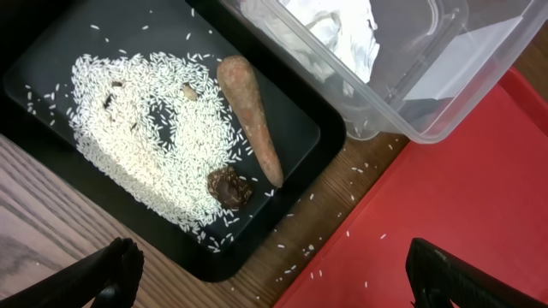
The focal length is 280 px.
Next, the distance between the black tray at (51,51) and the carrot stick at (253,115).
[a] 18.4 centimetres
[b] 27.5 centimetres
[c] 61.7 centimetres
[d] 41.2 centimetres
a
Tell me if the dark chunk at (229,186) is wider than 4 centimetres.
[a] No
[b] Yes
a
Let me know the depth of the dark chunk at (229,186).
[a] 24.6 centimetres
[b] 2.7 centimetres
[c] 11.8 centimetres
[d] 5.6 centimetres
a
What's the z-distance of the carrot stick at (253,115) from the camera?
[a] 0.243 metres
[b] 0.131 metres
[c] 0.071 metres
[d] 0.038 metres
a
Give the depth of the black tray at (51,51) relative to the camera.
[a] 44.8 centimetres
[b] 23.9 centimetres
b
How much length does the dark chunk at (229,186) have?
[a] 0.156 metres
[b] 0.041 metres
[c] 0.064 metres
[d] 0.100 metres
b
